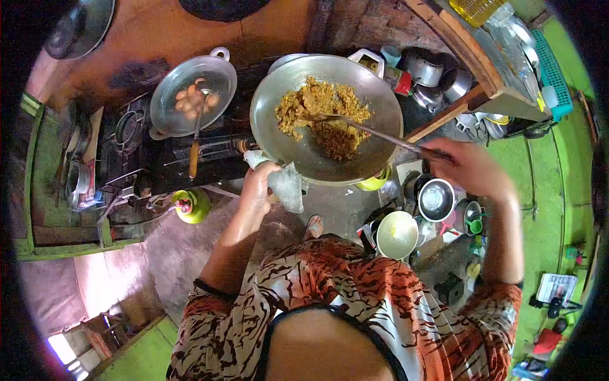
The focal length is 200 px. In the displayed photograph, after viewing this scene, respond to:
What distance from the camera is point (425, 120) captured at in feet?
3.12

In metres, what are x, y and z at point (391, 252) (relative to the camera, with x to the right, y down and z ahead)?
(0.629, 0.501, 1.331)

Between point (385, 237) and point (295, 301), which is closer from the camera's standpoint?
point (295, 301)

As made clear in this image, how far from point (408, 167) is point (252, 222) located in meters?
1.61

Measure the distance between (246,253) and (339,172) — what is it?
0.30 m

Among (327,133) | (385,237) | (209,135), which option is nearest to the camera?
(327,133)

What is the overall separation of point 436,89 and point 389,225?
0.98 metres

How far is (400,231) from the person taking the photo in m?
1.31

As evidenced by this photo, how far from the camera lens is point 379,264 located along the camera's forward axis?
0.826ft

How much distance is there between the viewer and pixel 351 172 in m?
0.50

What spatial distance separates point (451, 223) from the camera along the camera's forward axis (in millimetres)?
1530

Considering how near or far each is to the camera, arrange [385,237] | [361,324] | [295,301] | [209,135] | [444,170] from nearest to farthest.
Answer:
[361,324] → [295,301] → [444,170] → [209,135] → [385,237]

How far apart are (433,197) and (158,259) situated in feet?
7.42

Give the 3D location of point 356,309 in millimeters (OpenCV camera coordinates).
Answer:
(55, 141, 187)

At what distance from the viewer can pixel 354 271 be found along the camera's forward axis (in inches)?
10.09

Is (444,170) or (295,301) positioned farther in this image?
(444,170)

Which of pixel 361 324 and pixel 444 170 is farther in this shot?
pixel 444 170

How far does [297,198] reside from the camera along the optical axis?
0.37 metres

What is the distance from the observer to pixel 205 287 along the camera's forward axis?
1.017ft

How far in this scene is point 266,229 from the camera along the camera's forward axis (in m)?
1.32

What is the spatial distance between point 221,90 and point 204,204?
912mm

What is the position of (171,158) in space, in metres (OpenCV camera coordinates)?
(-0.556, -0.110, 0.642)

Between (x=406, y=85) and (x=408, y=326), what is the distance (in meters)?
0.93
